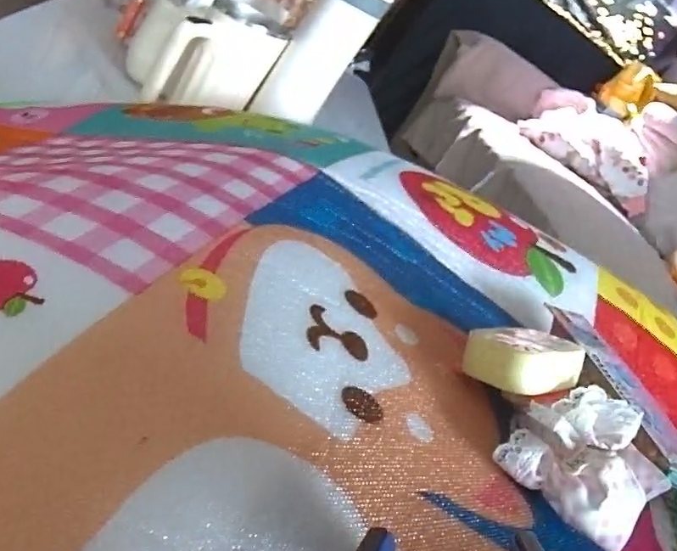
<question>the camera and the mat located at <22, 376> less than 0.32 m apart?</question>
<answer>yes</answer>
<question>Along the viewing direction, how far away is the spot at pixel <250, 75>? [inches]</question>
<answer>Depth: 24.2 in.</answer>
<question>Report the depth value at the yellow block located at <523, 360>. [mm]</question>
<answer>Roughly 244 mm.</answer>
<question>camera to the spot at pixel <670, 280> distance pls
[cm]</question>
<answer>About 144.3 cm.</answer>
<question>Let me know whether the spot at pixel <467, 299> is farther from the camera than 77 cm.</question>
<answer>no</answer>
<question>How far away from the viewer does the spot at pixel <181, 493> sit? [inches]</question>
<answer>Estimated at 5.6 in.</answer>
